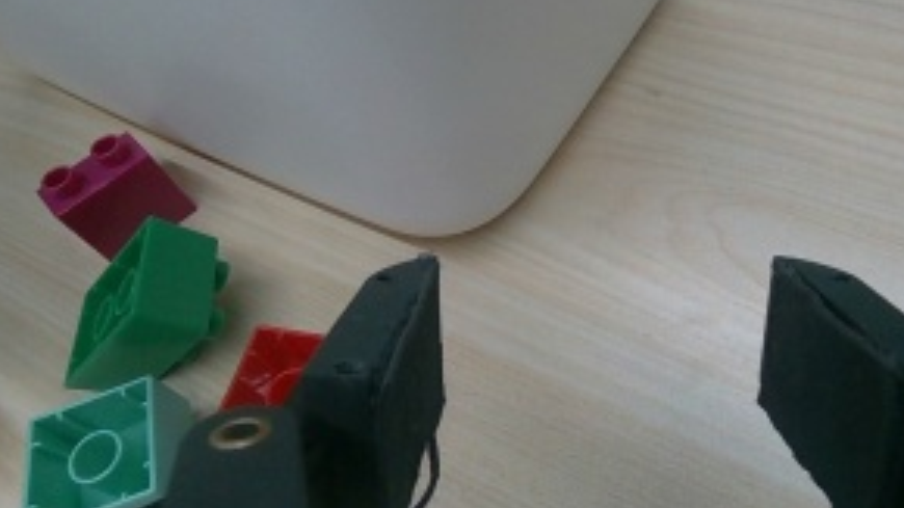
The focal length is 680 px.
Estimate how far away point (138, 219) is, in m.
0.22
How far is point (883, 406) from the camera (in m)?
0.07
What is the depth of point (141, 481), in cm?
16.5
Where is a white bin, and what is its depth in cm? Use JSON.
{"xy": [363, 35], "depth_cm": 13.8}
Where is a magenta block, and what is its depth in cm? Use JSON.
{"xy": [101, 194], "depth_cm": 20.3}
